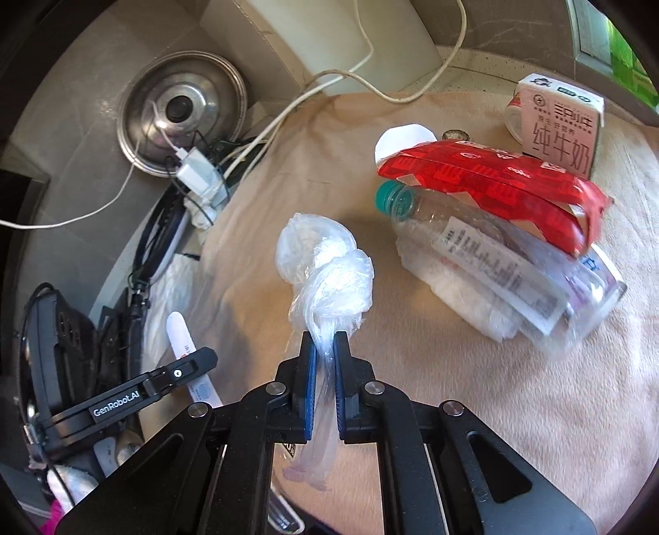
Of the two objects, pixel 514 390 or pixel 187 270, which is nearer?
pixel 514 390

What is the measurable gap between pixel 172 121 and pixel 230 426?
548 mm

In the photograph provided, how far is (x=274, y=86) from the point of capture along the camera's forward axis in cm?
38.2

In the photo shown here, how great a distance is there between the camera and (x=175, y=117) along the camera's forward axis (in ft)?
1.222

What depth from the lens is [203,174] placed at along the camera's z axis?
32.3 centimetres

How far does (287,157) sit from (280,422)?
347 millimetres

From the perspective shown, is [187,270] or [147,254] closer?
[187,270]

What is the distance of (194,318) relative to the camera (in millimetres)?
283

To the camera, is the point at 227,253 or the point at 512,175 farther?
the point at 227,253

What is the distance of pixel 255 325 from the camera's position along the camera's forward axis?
0.762 feet

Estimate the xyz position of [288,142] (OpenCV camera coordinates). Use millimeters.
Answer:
(-57, -205, 355)

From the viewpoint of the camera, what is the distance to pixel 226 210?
32.0cm

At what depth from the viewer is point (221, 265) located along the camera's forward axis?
0.299m

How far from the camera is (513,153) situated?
122 millimetres

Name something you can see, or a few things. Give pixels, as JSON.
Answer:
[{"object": "knotted clear plastic bag", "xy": [325, 268]}]

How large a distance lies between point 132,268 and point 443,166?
58.9 cm

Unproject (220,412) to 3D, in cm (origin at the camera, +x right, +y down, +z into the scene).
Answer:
(-3.3, 4.4, 6.6)

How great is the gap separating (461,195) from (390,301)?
0.319ft
